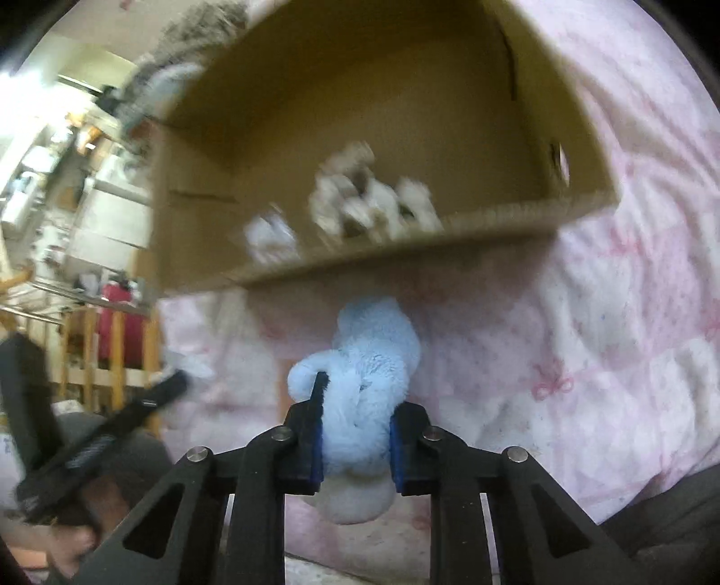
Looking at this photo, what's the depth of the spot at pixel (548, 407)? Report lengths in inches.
4.3 inches.
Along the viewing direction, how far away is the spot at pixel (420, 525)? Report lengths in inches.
4.4 inches.
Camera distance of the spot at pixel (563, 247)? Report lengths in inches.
4.7 inches.
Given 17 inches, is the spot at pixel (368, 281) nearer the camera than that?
Yes.
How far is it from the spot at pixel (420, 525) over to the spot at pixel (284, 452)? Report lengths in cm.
10.2 centimeters.
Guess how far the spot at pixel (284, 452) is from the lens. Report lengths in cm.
7.0 centimeters.
